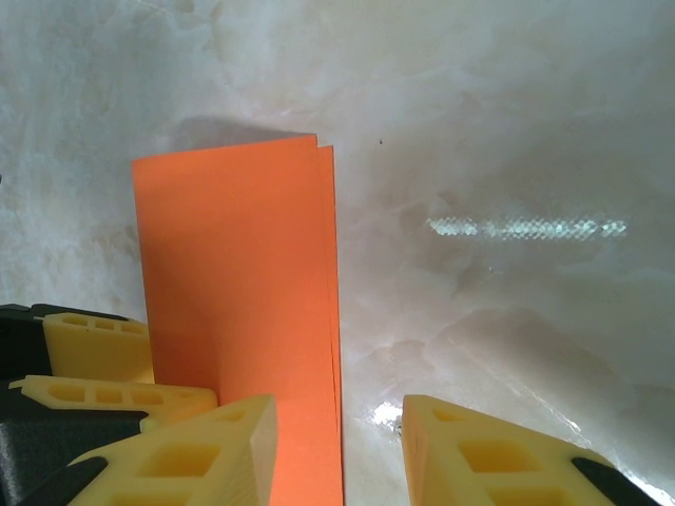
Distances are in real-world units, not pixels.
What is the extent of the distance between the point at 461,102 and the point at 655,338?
0.071 meters

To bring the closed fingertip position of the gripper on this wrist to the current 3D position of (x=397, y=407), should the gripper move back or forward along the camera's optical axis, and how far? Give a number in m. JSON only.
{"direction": "forward", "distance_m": 0.036}

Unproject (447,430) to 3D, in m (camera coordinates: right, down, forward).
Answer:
(0.019, 0.030, 0.071)

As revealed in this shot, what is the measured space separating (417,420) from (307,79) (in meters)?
0.111

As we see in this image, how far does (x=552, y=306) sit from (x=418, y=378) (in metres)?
0.044

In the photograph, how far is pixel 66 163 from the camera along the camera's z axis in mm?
262

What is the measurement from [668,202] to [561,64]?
0.038 meters

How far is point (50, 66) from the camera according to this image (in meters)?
0.262

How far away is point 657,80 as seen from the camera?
83 mm

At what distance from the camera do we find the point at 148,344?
0.575ft

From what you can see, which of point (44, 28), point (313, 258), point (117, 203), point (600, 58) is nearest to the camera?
point (600, 58)

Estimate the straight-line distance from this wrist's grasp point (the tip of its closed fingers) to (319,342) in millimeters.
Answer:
47

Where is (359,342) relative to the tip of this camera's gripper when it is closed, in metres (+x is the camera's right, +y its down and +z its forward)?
(0.006, -0.008, 0.042)

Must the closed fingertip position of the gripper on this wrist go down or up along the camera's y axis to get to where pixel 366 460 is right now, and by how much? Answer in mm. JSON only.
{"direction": "down", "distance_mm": 33}

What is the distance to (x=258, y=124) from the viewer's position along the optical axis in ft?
0.503

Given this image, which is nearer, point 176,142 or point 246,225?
point 246,225

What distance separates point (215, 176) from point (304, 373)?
0.242 ft

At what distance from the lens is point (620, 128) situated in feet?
0.287

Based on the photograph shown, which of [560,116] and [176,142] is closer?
[560,116]

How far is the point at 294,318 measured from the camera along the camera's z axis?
14.0 cm

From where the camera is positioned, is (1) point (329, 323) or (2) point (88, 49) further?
(2) point (88, 49)

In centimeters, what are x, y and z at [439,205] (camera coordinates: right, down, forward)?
(2.8, -1.4, 11.4)

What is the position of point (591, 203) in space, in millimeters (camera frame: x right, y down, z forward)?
(57, -12, 92)

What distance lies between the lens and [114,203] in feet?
0.750

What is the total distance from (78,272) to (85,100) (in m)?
0.108

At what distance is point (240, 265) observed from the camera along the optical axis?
143 millimetres

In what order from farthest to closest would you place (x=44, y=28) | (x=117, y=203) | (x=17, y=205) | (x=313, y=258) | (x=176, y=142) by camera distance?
1. (x=17, y=205)
2. (x=44, y=28)
3. (x=117, y=203)
4. (x=176, y=142)
5. (x=313, y=258)
